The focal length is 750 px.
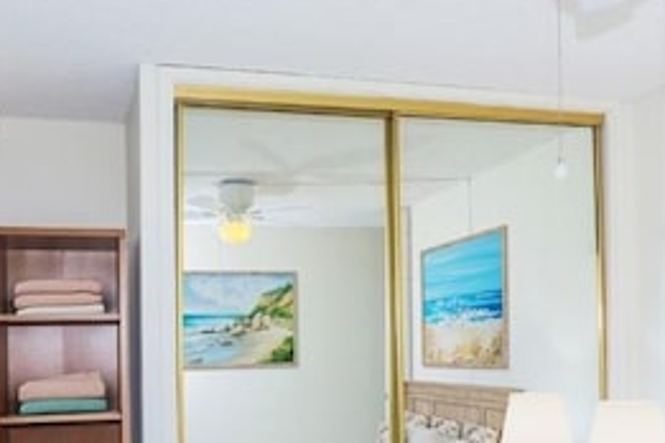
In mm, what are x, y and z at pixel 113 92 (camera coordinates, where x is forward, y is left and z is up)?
(3207, 931, 526)

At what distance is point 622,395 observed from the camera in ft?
11.4

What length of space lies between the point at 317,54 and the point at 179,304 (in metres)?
1.08

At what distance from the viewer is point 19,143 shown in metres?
3.46

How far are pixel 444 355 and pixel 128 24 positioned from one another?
6.22 ft

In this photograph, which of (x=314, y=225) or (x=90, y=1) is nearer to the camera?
(x=90, y=1)

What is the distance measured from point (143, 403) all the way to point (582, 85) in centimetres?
227

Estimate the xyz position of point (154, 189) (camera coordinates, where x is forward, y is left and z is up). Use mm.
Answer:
(2874, 690, 112)

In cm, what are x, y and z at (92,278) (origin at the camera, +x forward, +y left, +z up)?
(320, 105, -25)

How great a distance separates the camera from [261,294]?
3.24 metres

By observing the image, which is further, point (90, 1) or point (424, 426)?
point (424, 426)

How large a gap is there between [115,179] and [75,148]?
23cm

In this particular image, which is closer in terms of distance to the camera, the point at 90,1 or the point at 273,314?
the point at 90,1

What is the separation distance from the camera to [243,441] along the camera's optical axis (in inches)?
120

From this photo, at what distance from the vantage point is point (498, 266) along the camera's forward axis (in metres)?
3.54

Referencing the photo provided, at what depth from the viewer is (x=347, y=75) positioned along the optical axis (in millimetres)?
3174

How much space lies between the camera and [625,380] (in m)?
3.48

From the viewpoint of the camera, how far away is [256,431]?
3.10 metres

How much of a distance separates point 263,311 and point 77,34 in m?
1.32

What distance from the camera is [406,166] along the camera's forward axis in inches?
134

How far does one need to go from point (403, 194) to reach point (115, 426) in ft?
5.25
